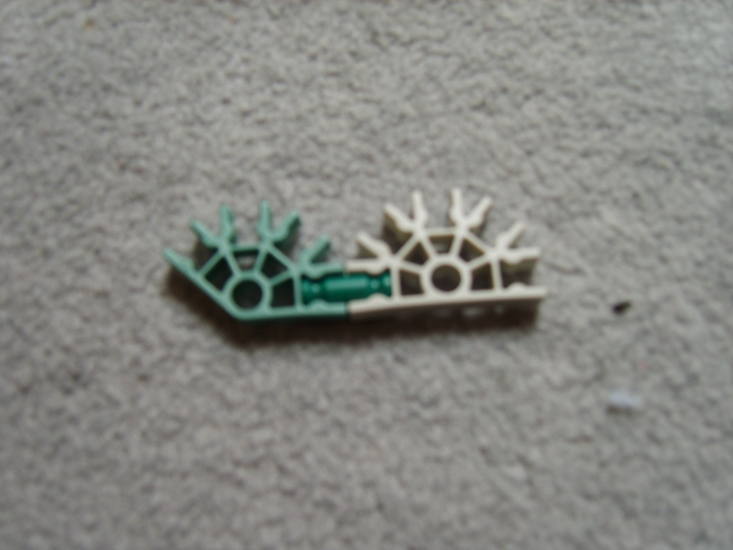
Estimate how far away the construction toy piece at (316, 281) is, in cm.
14.6
